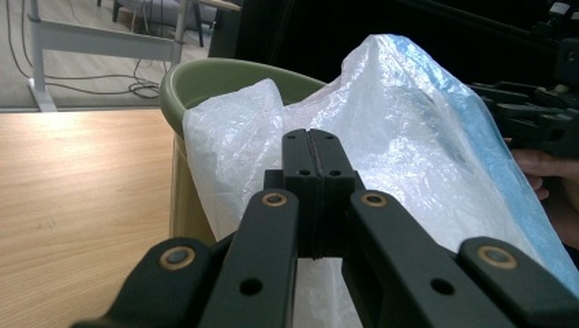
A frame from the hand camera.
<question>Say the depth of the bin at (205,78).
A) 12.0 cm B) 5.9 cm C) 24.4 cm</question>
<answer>C) 24.4 cm</answer>
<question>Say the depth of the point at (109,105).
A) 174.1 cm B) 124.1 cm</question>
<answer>A) 174.1 cm</answer>
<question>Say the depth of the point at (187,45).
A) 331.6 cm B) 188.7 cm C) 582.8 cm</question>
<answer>A) 331.6 cm</answer>
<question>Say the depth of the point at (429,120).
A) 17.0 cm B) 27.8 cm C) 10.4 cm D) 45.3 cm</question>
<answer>A) 17.0 cm</answer>
